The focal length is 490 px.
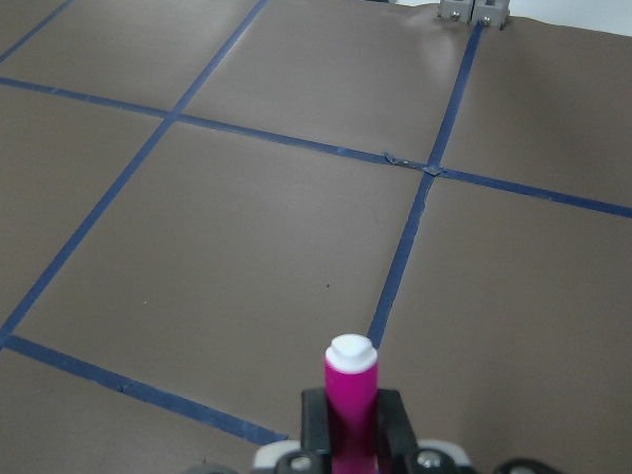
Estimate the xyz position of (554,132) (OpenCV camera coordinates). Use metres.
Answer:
(0.205, -0.090, 0.421)

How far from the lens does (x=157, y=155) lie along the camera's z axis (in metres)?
0.435

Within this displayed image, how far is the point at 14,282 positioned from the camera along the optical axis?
36.6cm

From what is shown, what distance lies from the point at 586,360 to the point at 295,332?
0.607 ft

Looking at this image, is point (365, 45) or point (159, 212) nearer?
point (159, 212)

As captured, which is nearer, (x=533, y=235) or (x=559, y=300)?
(x=559, y=300)

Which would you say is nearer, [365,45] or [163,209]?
[163,209]

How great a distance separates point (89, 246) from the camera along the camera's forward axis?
381 mm

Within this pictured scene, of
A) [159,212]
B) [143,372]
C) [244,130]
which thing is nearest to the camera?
[143,372]

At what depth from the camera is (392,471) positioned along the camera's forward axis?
0.122m

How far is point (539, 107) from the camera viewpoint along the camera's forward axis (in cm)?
44.0

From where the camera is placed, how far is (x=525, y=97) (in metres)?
0.449

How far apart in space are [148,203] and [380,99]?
0.751ft

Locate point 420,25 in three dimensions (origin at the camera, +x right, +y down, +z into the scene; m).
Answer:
(0.111, -0.225, 0.523)

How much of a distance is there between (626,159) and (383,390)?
353 millimetres

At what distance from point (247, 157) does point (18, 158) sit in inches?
8.31

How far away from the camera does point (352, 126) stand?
1.445 ft

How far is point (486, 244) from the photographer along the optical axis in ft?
1.175

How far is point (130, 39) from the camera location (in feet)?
1.792

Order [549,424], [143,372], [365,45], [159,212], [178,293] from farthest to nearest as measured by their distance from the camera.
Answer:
[365,45] > [159,212] > [178,293] > [143,372] > [549,424]

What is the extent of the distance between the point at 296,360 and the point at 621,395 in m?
0.198

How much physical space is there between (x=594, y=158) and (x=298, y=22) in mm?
334

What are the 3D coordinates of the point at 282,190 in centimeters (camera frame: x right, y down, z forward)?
(-2.7, -3.8, 40.2)
